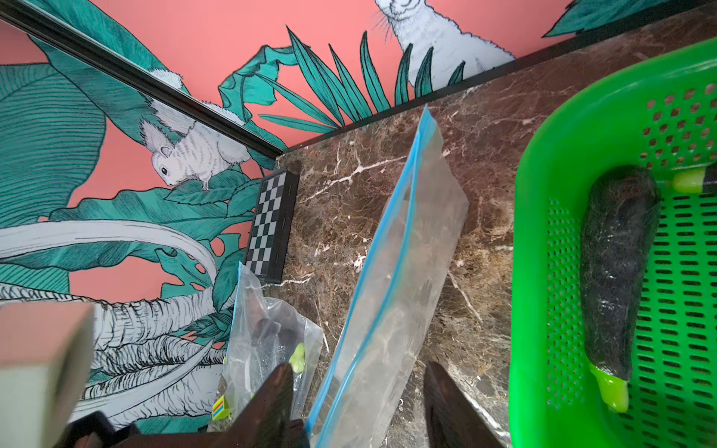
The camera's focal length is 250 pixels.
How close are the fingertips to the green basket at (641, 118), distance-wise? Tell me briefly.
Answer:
approx 23.4 centimeters
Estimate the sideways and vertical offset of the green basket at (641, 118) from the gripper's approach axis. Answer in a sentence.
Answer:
The gripper should go 18.7 centimeters to the right and 7.6 centimeters up.
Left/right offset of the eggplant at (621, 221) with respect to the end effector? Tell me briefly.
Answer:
About 19.0 centimeters to the right.
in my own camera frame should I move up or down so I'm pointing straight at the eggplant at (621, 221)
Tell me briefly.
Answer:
Camera frame says up.
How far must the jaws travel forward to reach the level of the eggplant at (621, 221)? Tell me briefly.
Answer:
10.3 centimeters.
